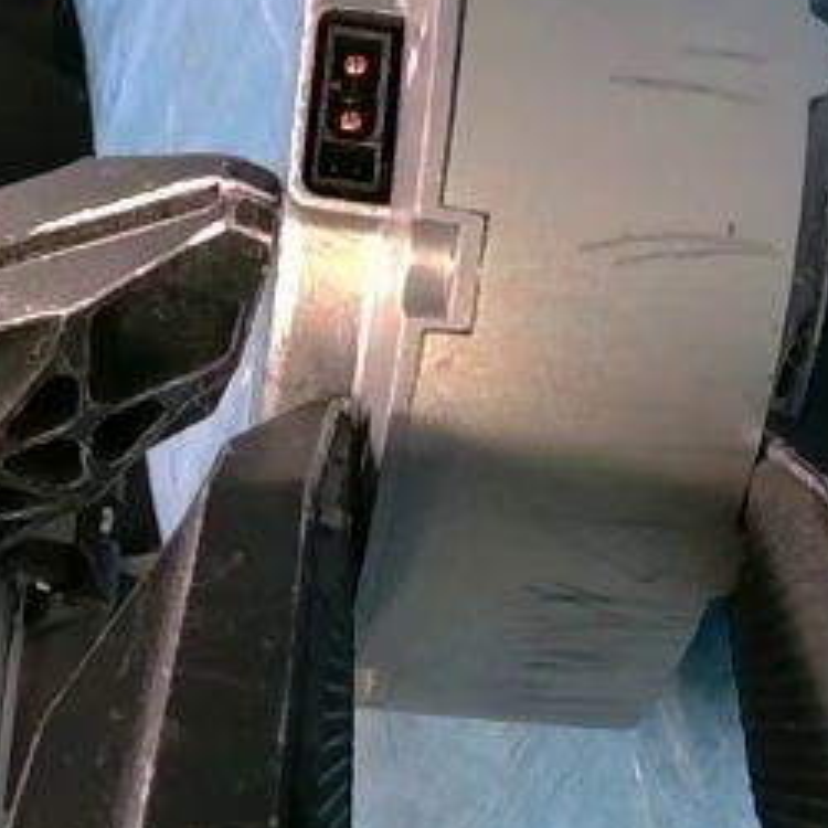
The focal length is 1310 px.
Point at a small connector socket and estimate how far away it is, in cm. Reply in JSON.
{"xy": [356, 101], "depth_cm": 9.3}
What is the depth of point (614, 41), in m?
0.086
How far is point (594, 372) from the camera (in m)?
0.084
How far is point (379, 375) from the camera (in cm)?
8.7
